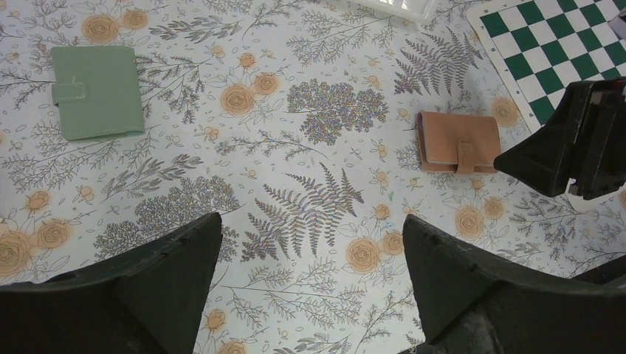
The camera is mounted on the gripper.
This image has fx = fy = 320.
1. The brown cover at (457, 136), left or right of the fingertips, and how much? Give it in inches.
right: 7.2 inches
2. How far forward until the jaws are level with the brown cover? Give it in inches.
roughly 8.6 inches
